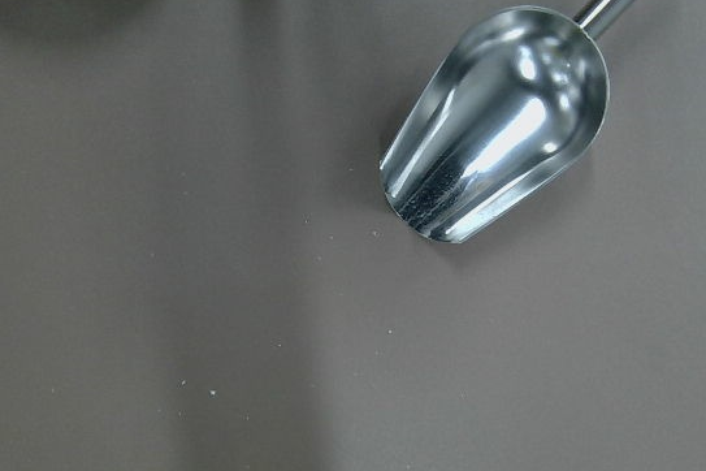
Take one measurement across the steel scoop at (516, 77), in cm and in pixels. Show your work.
Physical size ≈ 9.5 cm
Edge pixels: (463, 38), (595, 137)
Size in pixels = √((595 − 463)² + (137 − 38)²) = 165 px
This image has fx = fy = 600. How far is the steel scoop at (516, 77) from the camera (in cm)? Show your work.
Depth = focal length × physical size / size in pixels = 600 × 9.5 / 165 = 34.5 cm
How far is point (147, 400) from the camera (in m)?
0.382
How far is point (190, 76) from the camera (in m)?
0.379
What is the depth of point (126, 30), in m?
0.378
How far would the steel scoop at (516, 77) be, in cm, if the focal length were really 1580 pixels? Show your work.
Depth = focal length × physical size / size in pixels = 1580 × 9.5 / 165 = 91.0 cm
